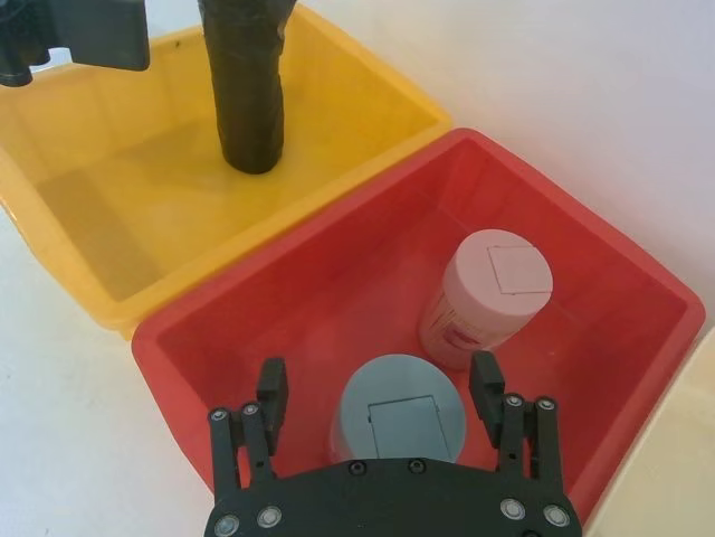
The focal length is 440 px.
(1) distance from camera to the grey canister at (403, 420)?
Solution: 16.7 cm
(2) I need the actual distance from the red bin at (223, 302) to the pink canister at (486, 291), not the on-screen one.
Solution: 12.3 cm
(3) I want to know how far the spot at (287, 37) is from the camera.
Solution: 35.0 cm
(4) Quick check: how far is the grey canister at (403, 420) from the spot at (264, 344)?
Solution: 11.9 cm
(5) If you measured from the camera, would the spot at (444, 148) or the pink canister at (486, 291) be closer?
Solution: the pink canister at (486, 291)
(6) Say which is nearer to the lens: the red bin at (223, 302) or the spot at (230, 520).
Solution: the spot at (230, 520)
